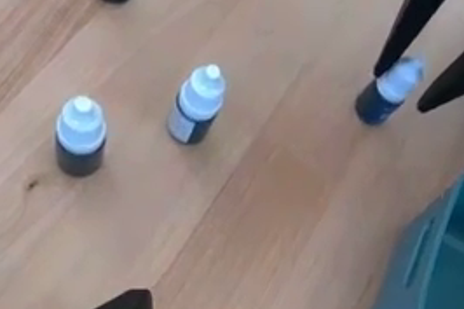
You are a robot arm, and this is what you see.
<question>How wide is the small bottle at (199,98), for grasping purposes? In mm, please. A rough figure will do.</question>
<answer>Approximately 17 mm</answer>
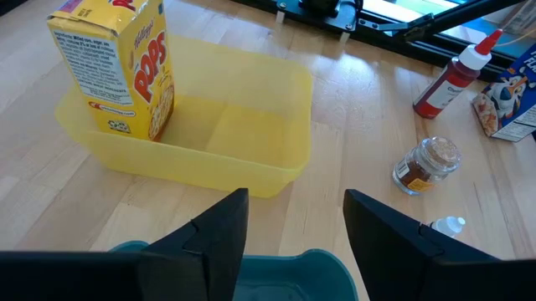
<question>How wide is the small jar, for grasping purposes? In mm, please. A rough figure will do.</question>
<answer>Approximately 38 mm</answer>
